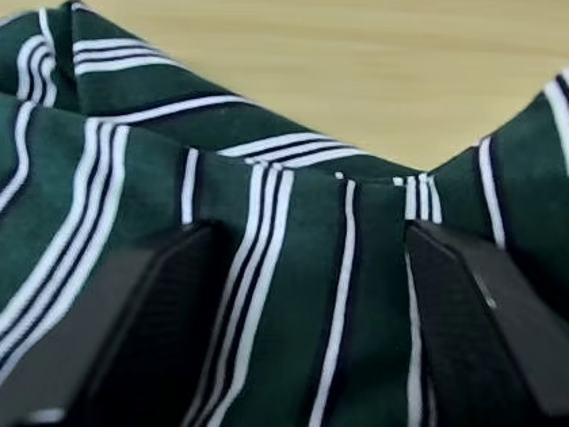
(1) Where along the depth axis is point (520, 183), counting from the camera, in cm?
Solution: 8.5 centimetres
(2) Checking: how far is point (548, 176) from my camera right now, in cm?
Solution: 8.1 centimetres
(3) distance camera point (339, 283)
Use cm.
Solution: 9.5 centimetres
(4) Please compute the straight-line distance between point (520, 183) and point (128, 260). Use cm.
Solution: 7.8 centimetres
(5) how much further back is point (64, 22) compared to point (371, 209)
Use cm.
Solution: 2.5 centimetres
